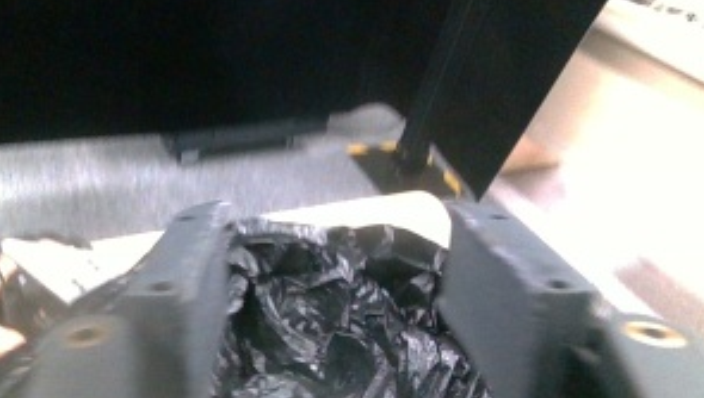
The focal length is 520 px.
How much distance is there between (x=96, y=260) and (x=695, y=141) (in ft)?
5.325

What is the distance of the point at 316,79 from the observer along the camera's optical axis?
1.712m

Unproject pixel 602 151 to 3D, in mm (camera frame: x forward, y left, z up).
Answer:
(1757, -793, 151)

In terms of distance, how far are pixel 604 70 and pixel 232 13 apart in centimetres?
114.6

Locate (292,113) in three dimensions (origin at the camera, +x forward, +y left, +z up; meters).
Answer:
(1.757, 0.206, 0.291)

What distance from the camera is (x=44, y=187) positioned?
131.2cm

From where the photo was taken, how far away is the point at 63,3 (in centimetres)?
117.6

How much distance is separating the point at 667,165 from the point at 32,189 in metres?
1.781

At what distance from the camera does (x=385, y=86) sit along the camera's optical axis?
74.23 inches

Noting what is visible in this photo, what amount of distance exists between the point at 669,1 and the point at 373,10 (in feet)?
2.988

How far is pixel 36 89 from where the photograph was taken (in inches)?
50.09

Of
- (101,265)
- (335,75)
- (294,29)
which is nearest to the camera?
(101,265)

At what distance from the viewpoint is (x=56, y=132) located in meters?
1.375

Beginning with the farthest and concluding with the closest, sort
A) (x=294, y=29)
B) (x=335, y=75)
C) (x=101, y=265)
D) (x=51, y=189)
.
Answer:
(x=335, y=75) > (x=294, y=29) > (x=51, y=189) > (x=101, y=265)

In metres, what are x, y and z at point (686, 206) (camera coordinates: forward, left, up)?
(1.581, -0.940, -0.022)

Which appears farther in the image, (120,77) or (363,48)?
(363,48)

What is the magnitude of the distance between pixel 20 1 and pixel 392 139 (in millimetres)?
1269

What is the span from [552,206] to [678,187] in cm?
49.8

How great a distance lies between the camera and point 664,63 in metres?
1.556

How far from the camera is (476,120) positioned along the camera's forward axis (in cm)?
165.1

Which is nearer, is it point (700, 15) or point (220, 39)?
point (220, 39)

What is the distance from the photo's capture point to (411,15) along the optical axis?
172.8 cm

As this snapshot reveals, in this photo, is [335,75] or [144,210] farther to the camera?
[335,75]
